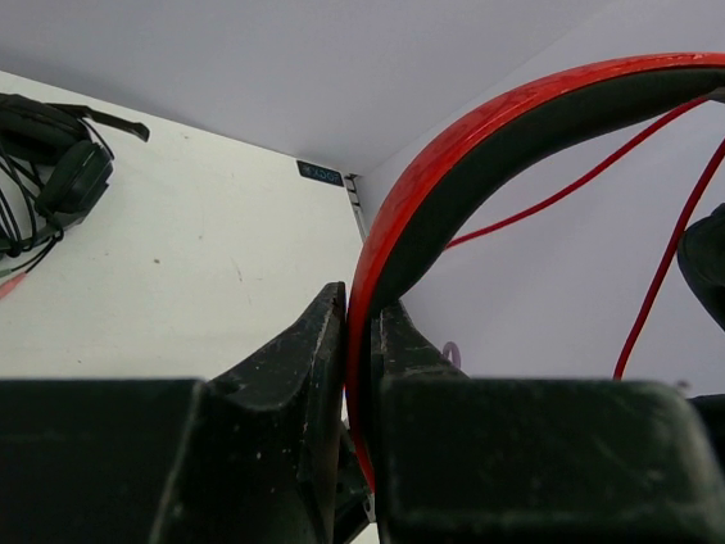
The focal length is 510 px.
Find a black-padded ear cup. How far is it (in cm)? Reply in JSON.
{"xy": [75, 187], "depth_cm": 47.5}
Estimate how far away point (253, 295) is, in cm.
66.5
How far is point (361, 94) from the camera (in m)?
0.774
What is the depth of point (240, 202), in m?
0.723
